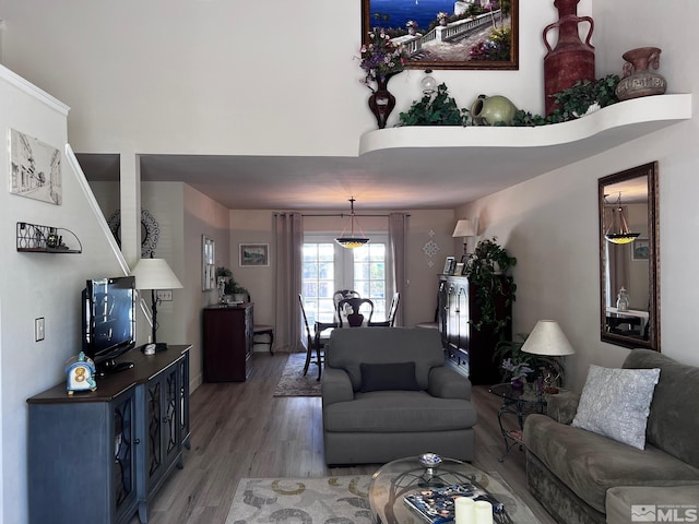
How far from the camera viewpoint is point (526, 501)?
3133 millimetres

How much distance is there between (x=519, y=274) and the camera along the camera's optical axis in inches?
228

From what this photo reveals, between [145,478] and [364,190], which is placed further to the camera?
[364,190]

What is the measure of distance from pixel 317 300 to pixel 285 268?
833mm

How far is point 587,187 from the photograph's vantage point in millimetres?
4297

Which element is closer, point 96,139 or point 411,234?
point 96,139

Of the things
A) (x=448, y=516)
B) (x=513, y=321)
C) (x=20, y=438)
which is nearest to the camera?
(x=448, y=516)

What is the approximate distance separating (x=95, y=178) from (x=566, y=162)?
182 inches

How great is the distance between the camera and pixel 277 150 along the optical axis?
13.7 ft

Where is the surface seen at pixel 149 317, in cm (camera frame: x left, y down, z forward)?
(189, 52, 474)

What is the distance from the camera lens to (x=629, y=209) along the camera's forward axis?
3.68 meters

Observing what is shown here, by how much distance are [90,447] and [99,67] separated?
10.1 feet

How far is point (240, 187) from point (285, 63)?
2.05 m

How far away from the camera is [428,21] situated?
434 cm

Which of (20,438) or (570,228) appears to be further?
(570,228)

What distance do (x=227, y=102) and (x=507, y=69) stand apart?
237 cm

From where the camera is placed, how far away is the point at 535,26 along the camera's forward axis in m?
4.29

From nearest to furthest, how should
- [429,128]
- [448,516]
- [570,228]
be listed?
[448,516] < [429,128] < [570,228]

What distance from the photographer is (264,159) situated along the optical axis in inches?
172

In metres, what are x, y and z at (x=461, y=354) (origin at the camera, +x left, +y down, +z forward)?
(-1.43, 1.18, 6.43)

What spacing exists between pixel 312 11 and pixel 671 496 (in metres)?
4.07

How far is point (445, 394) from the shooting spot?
3861mm

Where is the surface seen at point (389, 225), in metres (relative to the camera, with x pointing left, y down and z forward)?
(-0.69, -0.64, 8.74)
